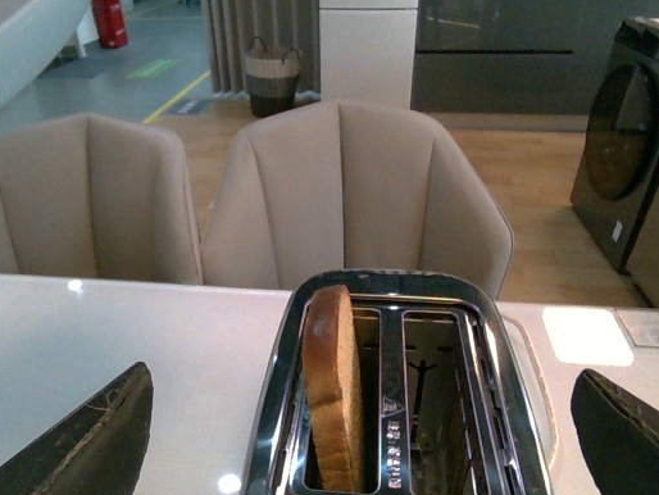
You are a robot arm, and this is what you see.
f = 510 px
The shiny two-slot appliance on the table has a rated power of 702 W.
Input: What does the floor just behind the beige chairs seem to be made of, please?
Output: Wood or wood-look planks
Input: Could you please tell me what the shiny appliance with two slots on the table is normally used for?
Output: Toasting slices of bread
Input: What's the z-distance of the point at [426, 130] from the camera, in mm?
Output: 853 mm
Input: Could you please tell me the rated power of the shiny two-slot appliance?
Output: Its rated power is 702 W.
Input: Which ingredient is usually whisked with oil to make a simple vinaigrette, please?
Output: Vinegar
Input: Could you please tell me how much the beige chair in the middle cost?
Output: I'm afraid the photo can't tell me what the chair cost.
